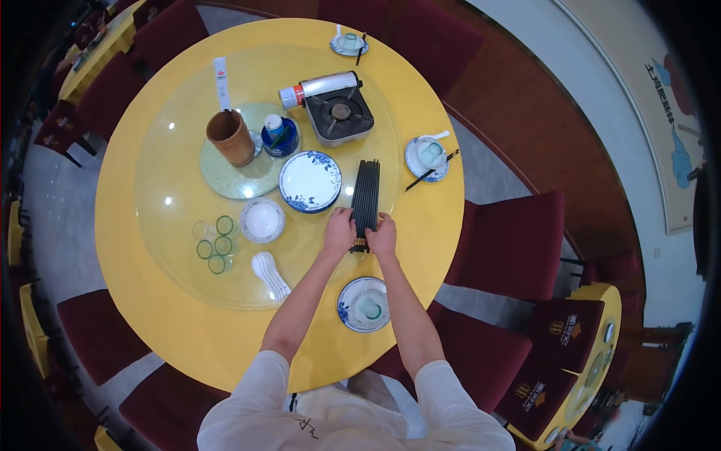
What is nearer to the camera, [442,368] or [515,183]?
[442,368]

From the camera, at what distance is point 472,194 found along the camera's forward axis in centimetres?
154.7

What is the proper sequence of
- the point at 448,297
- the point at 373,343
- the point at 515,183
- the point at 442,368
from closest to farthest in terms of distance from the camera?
the point at 442,368, the point at 373,343, the point at 448,297, the point at 515,183

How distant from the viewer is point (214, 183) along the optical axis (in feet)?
1.92

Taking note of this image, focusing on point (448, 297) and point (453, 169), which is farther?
point (448, 297)

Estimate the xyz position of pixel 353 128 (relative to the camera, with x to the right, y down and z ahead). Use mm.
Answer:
(-14, -259, 598)

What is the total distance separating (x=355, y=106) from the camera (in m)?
0.62

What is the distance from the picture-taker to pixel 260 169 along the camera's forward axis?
628 mm

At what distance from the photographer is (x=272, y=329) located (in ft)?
1.25

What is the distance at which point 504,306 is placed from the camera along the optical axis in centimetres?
154.6

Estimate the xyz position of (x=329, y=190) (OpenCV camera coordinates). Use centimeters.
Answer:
(-7.4, -8.3, 58.9)

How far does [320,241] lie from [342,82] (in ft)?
1.58

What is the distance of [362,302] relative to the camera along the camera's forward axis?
1.959 ft

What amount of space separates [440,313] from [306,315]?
76.1 centimetres

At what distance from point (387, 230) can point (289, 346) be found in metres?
0.35

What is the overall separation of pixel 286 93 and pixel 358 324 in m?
0.68

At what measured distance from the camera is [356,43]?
743mm

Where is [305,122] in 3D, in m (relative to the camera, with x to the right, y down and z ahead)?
(-0.166, -0.315, 0.666)

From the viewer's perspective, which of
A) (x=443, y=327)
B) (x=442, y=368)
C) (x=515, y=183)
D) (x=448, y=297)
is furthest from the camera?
(x=515, y=183)

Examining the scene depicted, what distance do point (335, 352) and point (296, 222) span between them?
39.8 cm

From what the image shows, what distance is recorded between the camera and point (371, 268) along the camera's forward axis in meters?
0.65

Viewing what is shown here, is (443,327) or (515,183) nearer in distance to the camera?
(443,327)

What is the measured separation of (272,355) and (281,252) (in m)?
0.34
